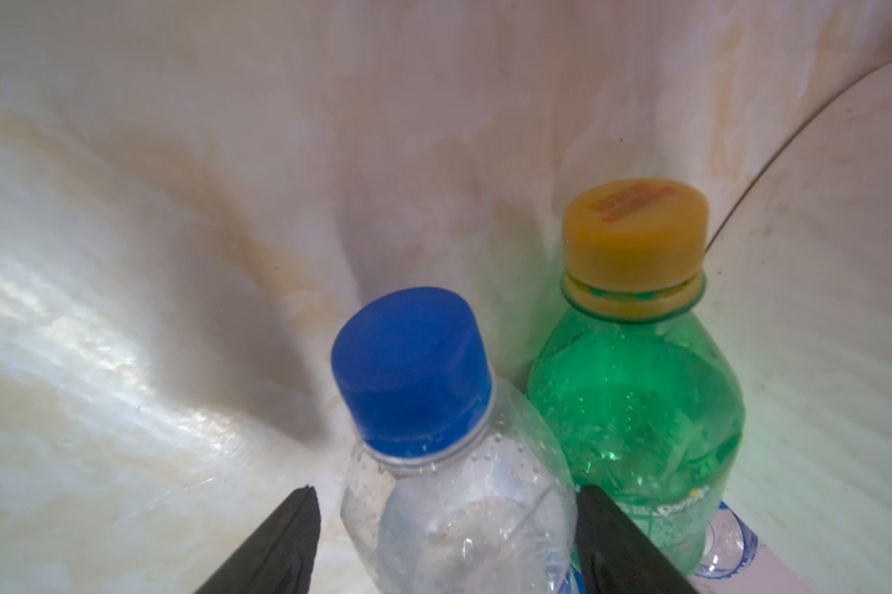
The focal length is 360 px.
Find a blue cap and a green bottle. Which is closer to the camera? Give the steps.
Blue cap: pixel (409, 355), depth: about 6.5 cm
Green bottle: pixel (634, 388), depth: about 9.3 cm
Comparison: 6.5 < 9.3
Closer: blue cap
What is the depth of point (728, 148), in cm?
13.2
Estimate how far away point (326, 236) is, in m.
0.081
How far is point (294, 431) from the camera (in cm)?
10.2
